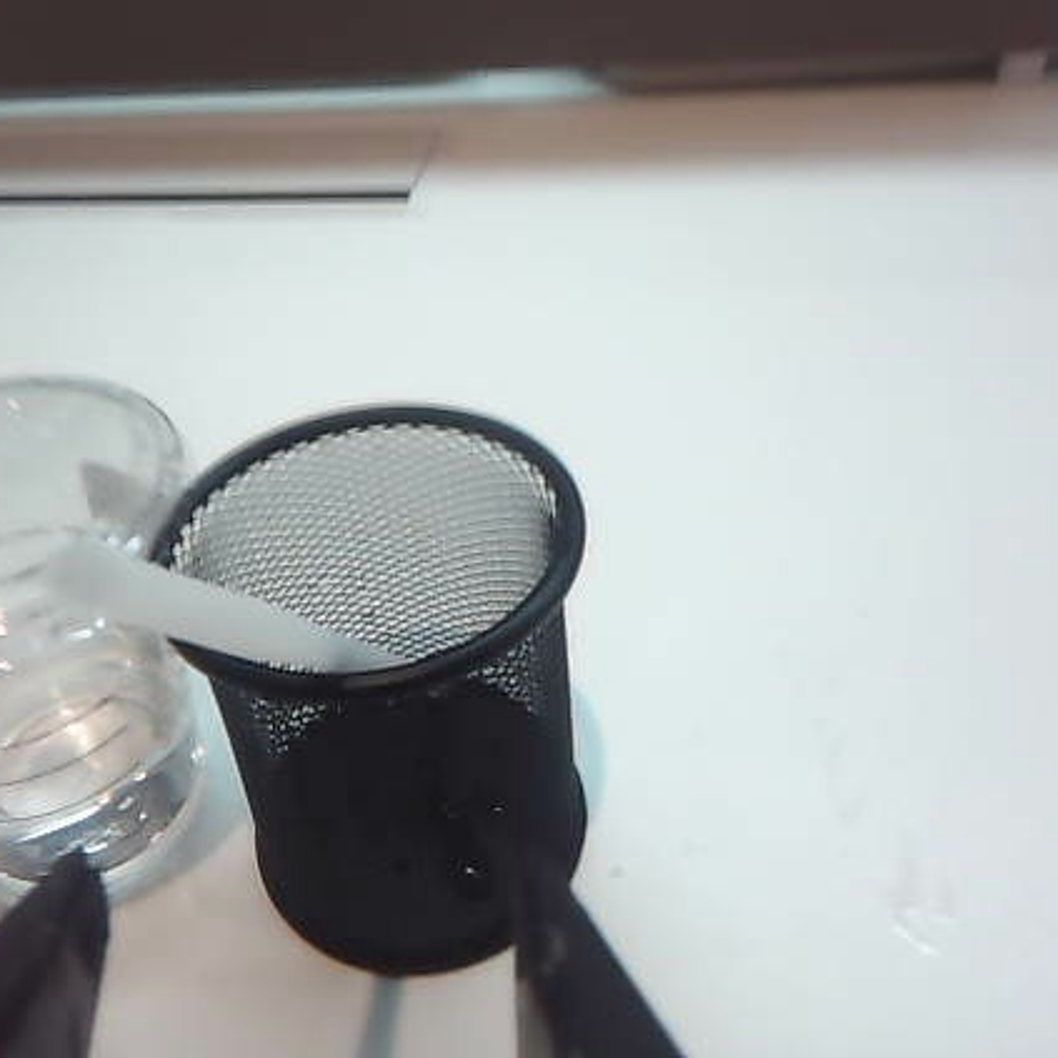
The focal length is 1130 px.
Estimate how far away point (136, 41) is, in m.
0.722
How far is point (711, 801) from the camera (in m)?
0.291
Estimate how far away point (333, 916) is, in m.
0.259
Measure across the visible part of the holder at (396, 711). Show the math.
Real size ≈ 13.1 cm
Edge pixels: (339, 414), (479, 961)
Size in the image = sqrt((479 - 339)^2 + (961 - 414)^2) = 565 px
